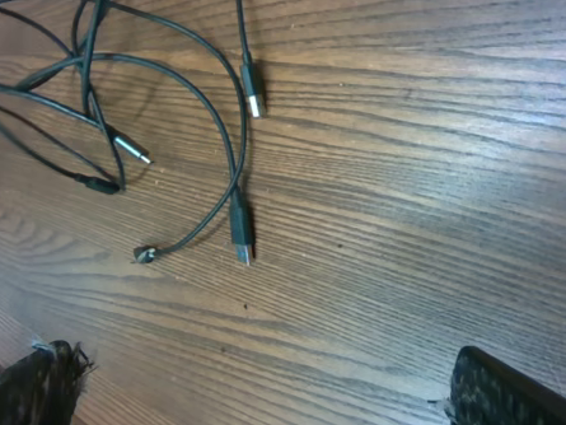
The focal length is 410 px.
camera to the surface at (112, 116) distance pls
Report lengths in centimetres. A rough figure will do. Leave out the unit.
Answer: 33
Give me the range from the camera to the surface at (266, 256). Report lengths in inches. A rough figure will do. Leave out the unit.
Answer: 10
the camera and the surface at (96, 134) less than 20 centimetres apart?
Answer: no
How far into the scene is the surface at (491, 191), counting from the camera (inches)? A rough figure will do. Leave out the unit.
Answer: 8
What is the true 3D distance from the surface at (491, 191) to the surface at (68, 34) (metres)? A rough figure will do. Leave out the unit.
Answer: 0.35
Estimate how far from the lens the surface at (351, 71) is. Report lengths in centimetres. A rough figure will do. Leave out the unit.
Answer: 22
